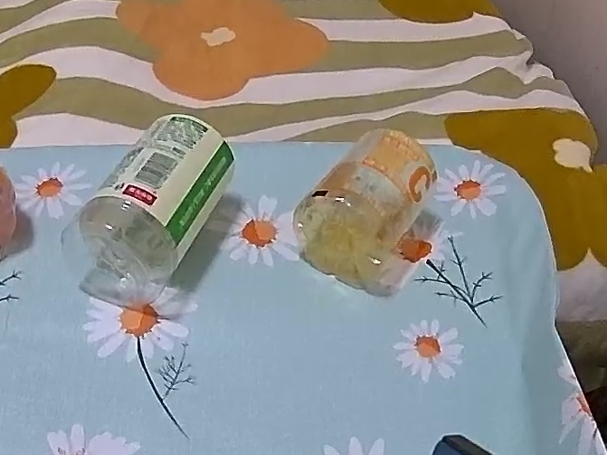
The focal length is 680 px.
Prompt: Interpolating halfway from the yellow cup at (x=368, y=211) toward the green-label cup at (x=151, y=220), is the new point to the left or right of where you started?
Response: left

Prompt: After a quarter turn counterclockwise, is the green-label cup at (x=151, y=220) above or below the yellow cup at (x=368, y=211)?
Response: below

